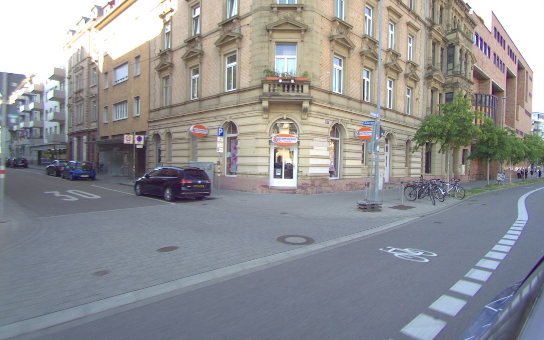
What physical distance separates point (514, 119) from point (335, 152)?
48.4 m

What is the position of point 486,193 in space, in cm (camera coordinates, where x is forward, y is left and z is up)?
(1844, -1434, -171)

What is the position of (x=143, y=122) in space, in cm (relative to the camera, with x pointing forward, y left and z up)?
(2241, 991, 338)

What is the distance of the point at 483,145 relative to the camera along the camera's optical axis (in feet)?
76.9

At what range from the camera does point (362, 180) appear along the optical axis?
17046 millimetres

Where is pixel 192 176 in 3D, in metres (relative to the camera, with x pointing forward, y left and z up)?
(11.56, 3.10, -0.40)

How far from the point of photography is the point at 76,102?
107ft

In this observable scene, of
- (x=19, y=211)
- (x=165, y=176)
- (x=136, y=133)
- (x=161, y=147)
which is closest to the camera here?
(x=19, y=211)

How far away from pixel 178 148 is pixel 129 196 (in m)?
6.72

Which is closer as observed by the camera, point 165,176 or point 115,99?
point 165,176

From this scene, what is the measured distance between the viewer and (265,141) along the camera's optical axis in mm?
14221

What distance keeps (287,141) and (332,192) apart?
3496 mm

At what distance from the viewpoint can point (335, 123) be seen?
51.6 ft

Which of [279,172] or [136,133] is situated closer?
[279,172]

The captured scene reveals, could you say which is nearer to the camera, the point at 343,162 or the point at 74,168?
the point at 343,162

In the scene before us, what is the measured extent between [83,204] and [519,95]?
70.7 meters

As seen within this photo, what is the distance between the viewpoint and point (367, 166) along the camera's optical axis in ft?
58.9

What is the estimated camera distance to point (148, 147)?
2206 centimetres

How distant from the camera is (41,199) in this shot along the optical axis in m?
11.4

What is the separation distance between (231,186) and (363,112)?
8.85 meters

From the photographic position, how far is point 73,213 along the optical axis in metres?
8.75

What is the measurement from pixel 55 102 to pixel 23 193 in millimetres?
34318

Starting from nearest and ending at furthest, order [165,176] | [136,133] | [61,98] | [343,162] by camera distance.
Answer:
1. [165,176]
2. [343,162]
3. [136,133]
4. [61,98]
